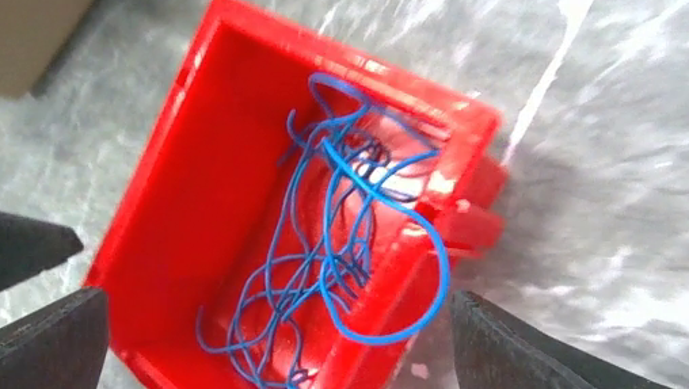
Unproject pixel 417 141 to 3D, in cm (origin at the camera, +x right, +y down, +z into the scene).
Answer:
(3.1, -2.3, 26.2)

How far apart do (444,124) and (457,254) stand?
0.190 ft

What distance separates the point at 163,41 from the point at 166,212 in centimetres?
14.2

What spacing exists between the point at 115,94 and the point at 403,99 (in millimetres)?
237

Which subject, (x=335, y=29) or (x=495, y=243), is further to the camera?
(x=335, y=29)

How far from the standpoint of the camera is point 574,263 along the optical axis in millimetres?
228

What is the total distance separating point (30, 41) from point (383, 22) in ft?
0.73

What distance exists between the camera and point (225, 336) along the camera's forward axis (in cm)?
29.1

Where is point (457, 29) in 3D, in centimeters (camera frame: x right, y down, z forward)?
(4.8, -7.1, 26.2)

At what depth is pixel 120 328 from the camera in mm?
253

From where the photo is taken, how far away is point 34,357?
10.3 cm

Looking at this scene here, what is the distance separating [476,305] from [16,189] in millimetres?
366

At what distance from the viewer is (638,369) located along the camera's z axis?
214mm

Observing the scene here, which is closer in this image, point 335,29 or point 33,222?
point 33,222

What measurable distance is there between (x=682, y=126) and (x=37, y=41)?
345 millimetres

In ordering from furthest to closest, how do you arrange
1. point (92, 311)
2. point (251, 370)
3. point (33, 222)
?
1. point (251, 370)
2. point (33, 222)
3. point (92, 311)

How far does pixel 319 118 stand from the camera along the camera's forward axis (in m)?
0.28

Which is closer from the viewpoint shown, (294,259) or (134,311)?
(134,311)

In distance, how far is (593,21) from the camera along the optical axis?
9.36 inches

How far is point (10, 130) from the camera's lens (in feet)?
1.32

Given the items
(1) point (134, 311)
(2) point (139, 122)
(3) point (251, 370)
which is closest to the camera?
(1) point (134, 311)

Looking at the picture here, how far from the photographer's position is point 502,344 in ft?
0.36

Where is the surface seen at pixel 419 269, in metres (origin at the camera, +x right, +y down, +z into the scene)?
(0.022, 0.023, 0.180)
